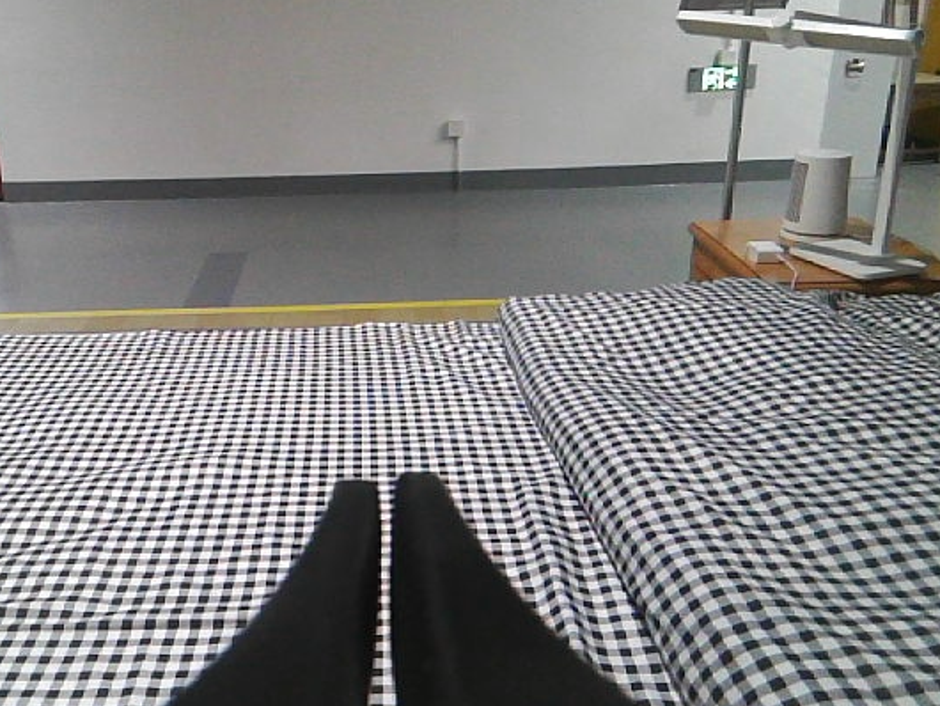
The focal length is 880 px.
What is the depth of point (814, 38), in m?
1.450
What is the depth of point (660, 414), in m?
1.015
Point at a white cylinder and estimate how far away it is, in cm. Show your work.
Position in the image: (814, 194)
Edge pixels: (813, 234), (821, 149)
Size in pixels = √((821 - 813)² + (234 - 149)²) = 85 px
True size ≈ 17.3 cm
Depth = focal length · true size / size in pixels = 880 · 17.3 / 85 = 179.1 cm
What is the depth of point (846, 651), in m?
0.630
